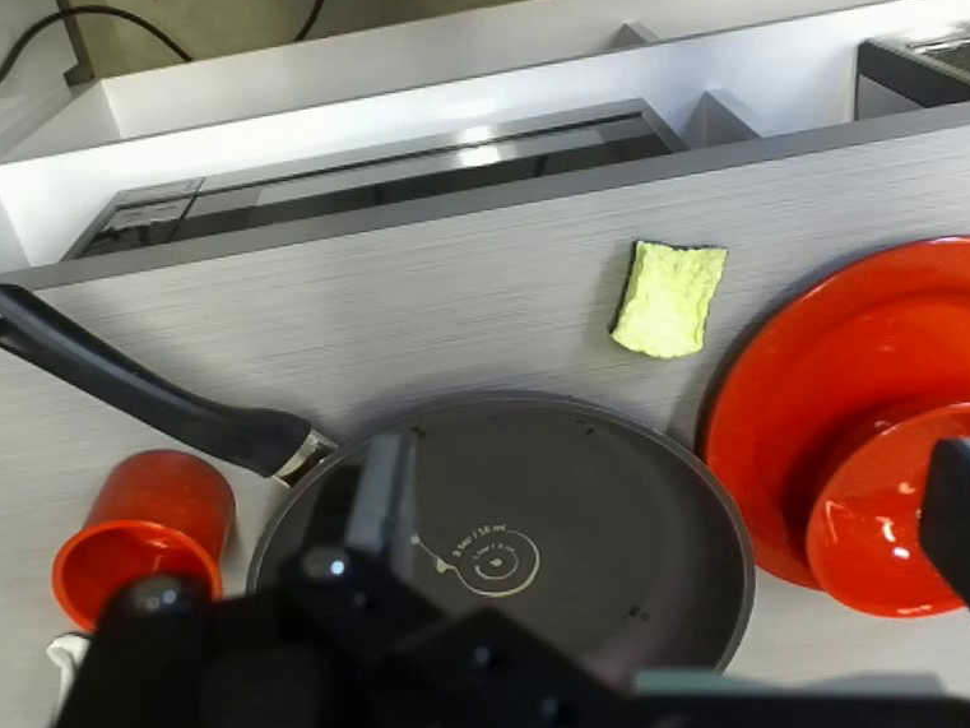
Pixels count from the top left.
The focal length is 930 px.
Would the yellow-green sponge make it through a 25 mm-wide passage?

no

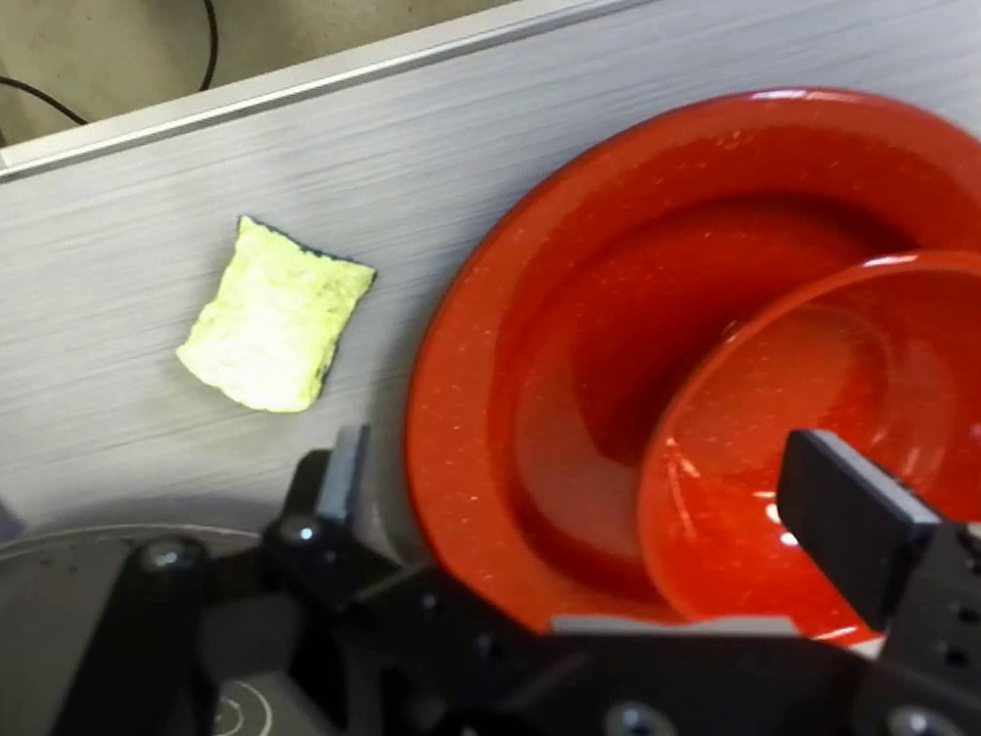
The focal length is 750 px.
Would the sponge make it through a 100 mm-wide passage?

yes

